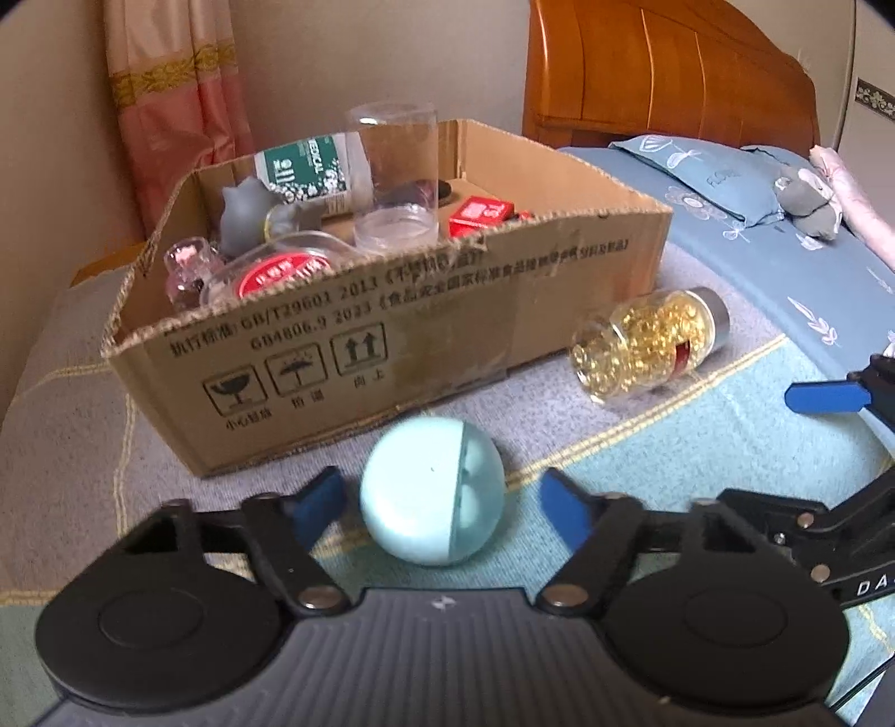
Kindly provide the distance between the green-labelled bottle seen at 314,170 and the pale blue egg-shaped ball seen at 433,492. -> roughly 25.0 centimeters
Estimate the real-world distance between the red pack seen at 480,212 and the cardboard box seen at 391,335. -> roughly 11.8 centimeters
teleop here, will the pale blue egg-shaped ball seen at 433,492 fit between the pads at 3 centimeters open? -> nope
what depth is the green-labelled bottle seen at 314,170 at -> roughly 26.7 centimeters
